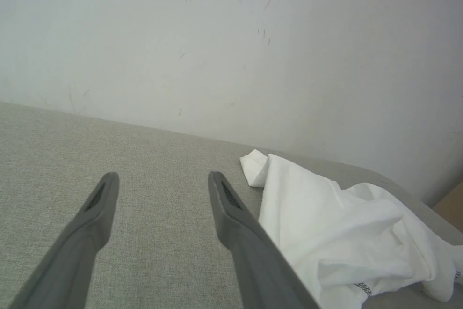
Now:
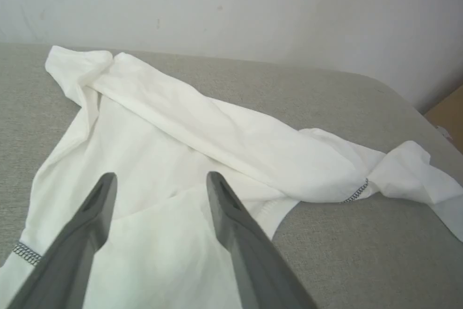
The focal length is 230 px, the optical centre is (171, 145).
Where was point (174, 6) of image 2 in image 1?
[195, 98]
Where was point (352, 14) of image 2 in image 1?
[348, 115]
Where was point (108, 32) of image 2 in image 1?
[137, 113]
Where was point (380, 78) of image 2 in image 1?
[383, 174]
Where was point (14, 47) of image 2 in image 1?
[60, 113]
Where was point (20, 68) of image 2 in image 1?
[64, 129]
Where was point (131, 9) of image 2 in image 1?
[159, 97]
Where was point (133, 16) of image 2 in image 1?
[160, 103]
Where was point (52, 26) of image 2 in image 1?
[90, 104]
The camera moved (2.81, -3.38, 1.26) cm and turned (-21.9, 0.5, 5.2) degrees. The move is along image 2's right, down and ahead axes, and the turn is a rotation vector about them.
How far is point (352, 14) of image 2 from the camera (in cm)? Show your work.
Same point in image 1: (348, 115)
Lens distortion: too large to triangulate
Depth ≈ 52.3 cm
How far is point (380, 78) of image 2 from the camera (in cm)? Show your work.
Same point in image 1: (383, 174)
Lens distortion: too large to triangulate
Depth ≈ 71.6 cm
